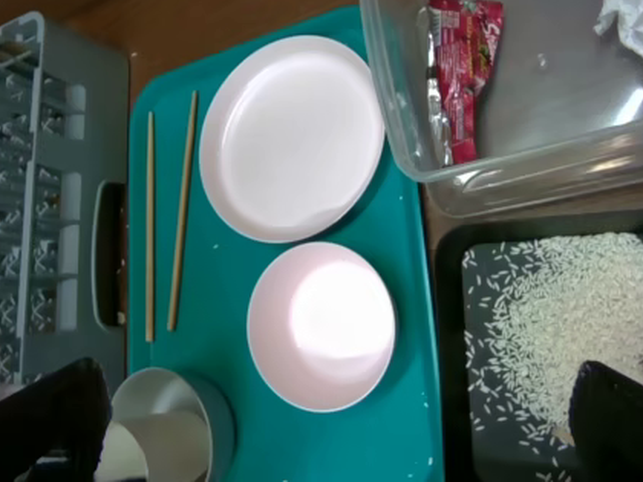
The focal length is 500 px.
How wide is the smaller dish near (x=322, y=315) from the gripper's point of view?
0.113 m.
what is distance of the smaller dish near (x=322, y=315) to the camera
0.397 m.
